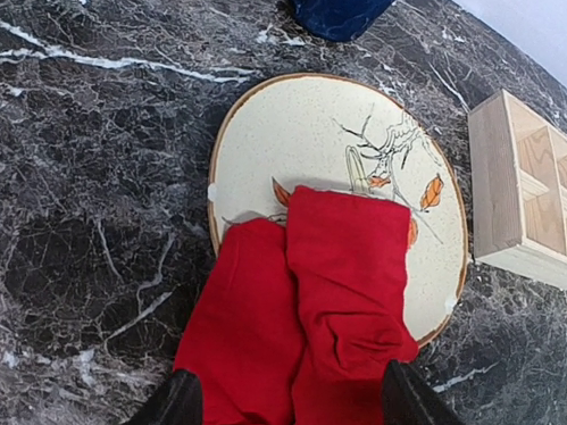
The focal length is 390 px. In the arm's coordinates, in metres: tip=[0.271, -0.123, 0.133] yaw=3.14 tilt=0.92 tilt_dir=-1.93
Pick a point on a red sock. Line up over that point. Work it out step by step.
Red sock: pixel (241, 343)
Where the gripper would land: (195, 360)
Offset right in the image ≈ 0.021 m
Offset up in the image ≈ 0.010 m
Image right, in the arm's axes = (cos(yaw), sin(yaw)) = (cos(3.14), sin(3.14)) = (-1.000, 0.002)
Image up, in the arm's axes = (-sin(yaw), cos(yaw)) = (-0.002, -1.000)
Move = offset right * image right + offset up * image up = 0.021 * (-1.000, 0.002) + 0.010 * (-0.002, -1.000) = (-0.021, -0.010) m
Target = tip + move = (0.271, -0.123) + (-0.021, -0.010) = (0.250, -0.133) m
Distance to move = sqrt((-0.021)^2 + (-0.010)^2) = 0.023 m
Lined up before the move (within 0.02 m)? 0.023 >= 0.02, so no
